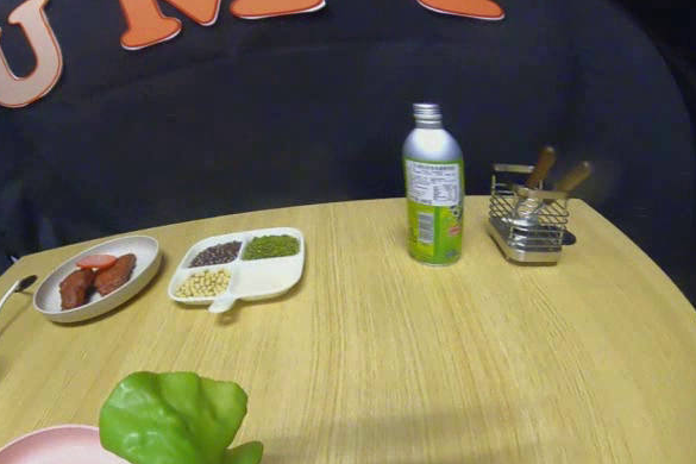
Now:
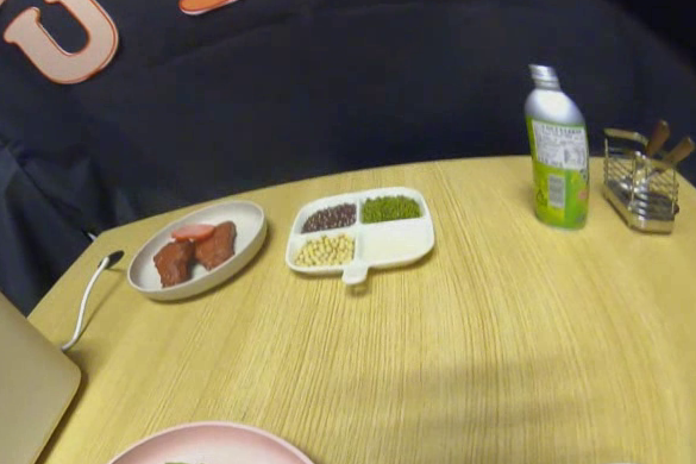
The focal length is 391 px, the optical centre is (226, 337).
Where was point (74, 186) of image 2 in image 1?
[3, 208]
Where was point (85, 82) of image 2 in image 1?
[25, 108]
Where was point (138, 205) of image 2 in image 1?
[60, 231]
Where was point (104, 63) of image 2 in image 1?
[45, 91]
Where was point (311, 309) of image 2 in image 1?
[183, 335]
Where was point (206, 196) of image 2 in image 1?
[119, 228]
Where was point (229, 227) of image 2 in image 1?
[129, 259]
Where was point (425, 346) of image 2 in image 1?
[274, 369]
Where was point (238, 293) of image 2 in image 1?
[125, 318]
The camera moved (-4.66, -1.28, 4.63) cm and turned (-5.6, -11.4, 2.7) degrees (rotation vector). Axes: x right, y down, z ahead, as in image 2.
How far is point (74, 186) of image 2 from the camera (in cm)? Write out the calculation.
Match in image 1: (3, 208)
Lens distortion: too large to triangulate
Depth by eye ≈ 95.4 cm
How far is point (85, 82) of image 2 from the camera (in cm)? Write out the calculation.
Match in image 1: (25, 108)
Lens distortion: too large to triangulate
Depth by eye ≈ 63.9 cm
